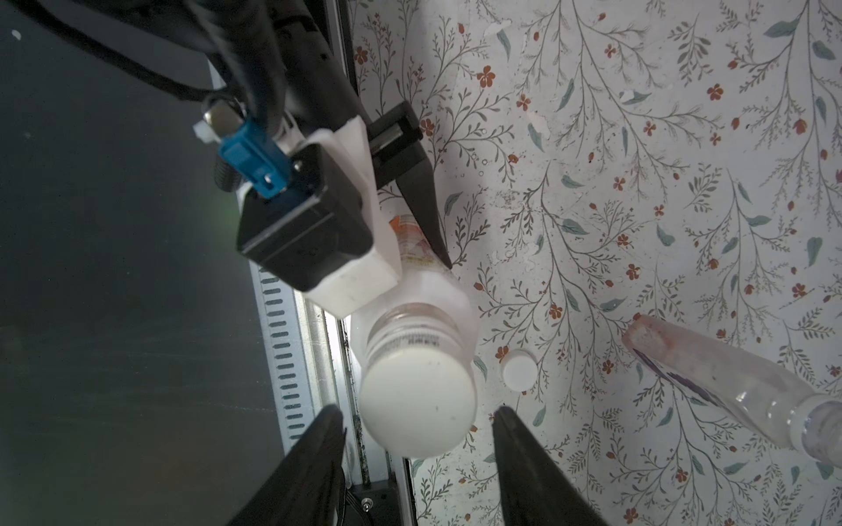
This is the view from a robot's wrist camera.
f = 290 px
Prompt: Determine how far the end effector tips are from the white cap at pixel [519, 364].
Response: approximately 261 mm

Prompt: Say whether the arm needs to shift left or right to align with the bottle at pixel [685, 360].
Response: right

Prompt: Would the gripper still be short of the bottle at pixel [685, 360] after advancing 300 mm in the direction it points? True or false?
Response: false

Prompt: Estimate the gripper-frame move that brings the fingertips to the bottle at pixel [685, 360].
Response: 236 mm right, 104 mm down, 134 mm forward

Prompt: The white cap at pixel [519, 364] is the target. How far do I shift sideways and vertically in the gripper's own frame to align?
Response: 109 mm right, 154 mm down

